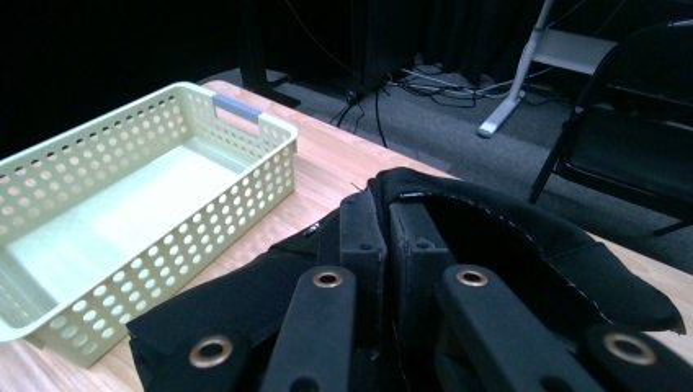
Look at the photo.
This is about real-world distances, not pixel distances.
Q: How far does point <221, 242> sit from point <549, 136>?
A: I get 174.7 centimeters.
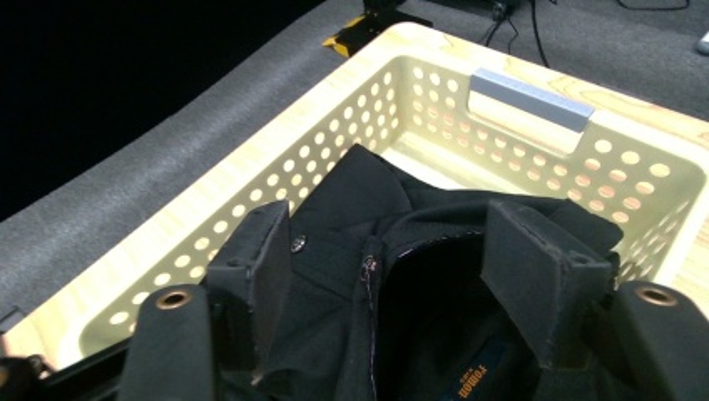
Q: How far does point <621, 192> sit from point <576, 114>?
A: I get 5.9 centimeters.
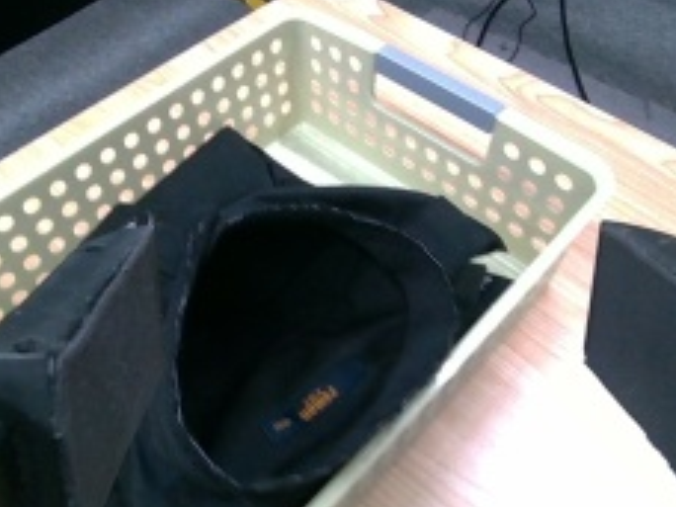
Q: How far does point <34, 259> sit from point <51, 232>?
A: I get 1.6 centimeters.
